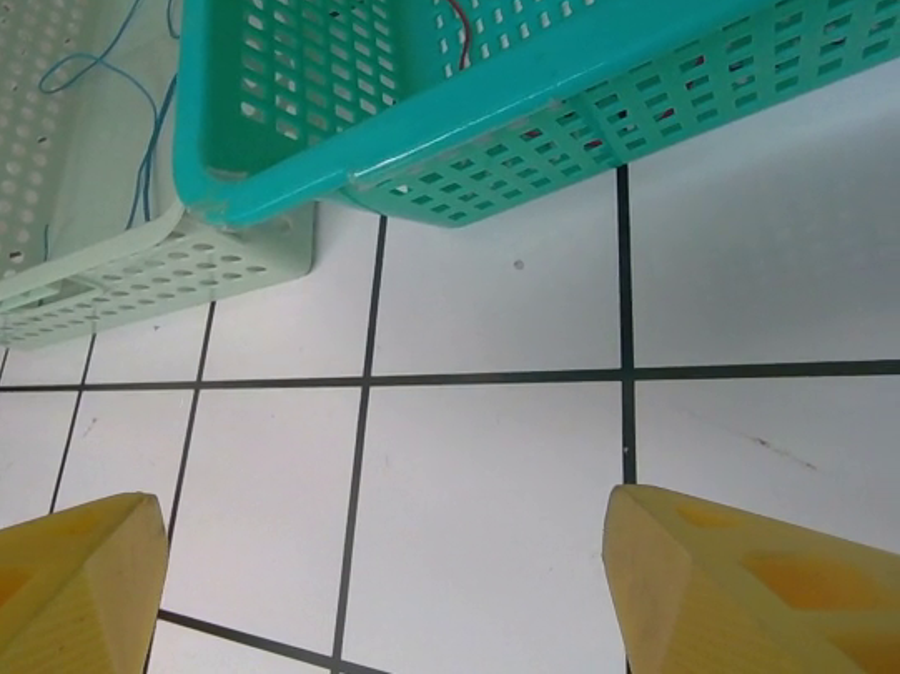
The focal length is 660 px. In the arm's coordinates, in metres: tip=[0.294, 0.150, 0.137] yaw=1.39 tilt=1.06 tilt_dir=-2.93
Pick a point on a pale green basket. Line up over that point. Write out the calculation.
Pale green basket: pixel (27, 167)
Spot straight below the gripper: (633, 566)
Offset right in the picture ≈ -0.345 m
Offset up in the picture ≈ 0.265 m
Picture right, in the arm's axes = (cos(yaw), sin(yaw)) = (cos(1.39), sin(1.39)) = (0.180, 0.984)
Picture up, in the arm's axes = (-sin(yaw), cos(yaw)) = (-0.984, 0.180)
Move = offset right × picture right + offset up × picture up = -0.345 × (0.180, 0.984) + 0.265 × (-0.984, 0.180) = (-0.323, -0.292) m
Target = tip + move = (0.294, 0.150) + (-0.323, -0.292) = (-0.029, -0.142) m
Distance to move = √((-0.323)² + (-0.292)²) = 0.435 m
Lined up already (within 0.02 m)? 0.435 ≥ 0.02, so no
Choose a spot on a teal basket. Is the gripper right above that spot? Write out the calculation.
Teal basket: pixel (637, 29)
Spot straight below the gripper: (633, 566)
Offset right in the picture ≈ 0.047 m
Offset up in the picture ≈ 0.083 m
Picture right, in the arm's axes = (cos(yaw), sin(yaw)) = (cos(1.39), sin(1.39)) = (0.180, 0.984)
Picture up, in the arm's axes = (-sin(yaw), cos(yaw)) = (-0.984, 0.180)
Move = offset right × picture right + offset up × picture up = 0.047 × (0.180, 0.984) + 0.083 × (-0.984, 0.180) = (-0.073, 0.061) m
Target = tip + move = (0.294, 0.150) + (-0.073, 0.061) = (0.221, 0.211) m
Distance to move = √((-0.073)² + 0.061²) = 0.095 m
Lined up (within 0.02 m)? 0.095 ≥ 0.02, so no
